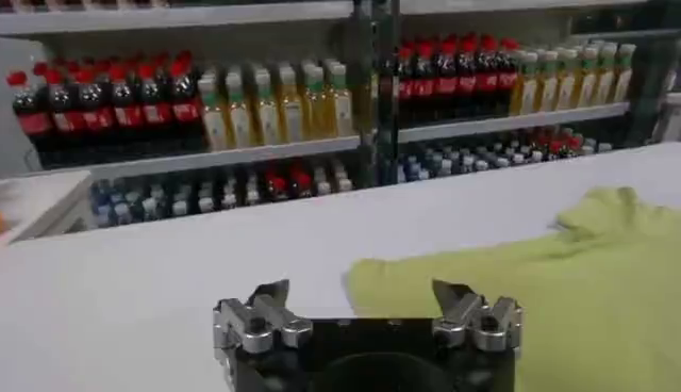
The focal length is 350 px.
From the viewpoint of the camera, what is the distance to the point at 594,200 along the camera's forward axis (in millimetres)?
482

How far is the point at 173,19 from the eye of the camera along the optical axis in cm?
85.0

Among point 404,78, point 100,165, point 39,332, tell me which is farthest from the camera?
point 404,78

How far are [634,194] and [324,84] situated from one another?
30.59 inches

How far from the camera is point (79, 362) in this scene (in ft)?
0.958

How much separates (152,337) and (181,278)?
0.083 meters

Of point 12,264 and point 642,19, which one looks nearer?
point 12,264

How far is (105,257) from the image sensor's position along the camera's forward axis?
0.429 meters

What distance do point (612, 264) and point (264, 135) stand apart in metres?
0.856

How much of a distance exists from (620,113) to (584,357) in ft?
4.376

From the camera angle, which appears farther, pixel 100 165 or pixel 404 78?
pixel 404 78

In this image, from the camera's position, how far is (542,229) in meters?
0.446

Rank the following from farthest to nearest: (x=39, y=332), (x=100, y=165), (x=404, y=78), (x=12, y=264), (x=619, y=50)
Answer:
(x=619, y=50)
(x=404, y=78)
(x=100, y=165)
(x=12, y=264)
(x=39, y=332)

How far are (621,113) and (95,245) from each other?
159.0 centimetres

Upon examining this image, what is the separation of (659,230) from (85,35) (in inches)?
57.27

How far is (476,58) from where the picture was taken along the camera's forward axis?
108.5cm

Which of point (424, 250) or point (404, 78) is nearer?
point (424, 250)

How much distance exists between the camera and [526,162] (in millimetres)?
1259

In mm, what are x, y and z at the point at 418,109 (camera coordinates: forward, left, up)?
(1101, -242, 287)

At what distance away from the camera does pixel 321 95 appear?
1015 mm

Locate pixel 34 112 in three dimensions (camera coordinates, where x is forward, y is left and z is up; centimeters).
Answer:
(85.5, 75.3, 21.6)

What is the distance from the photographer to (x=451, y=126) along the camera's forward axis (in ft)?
3.636

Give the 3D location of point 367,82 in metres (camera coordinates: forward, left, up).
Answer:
(0.937, -0.070, 0.315)
